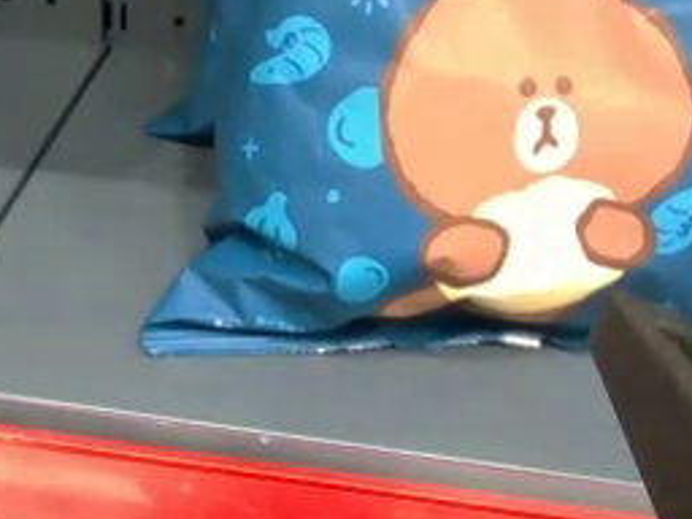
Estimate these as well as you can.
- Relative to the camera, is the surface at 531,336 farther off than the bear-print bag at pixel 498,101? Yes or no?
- Yes.
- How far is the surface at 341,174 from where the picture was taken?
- Roughly 234 millimetres.
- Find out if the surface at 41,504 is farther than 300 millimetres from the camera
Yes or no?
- No.
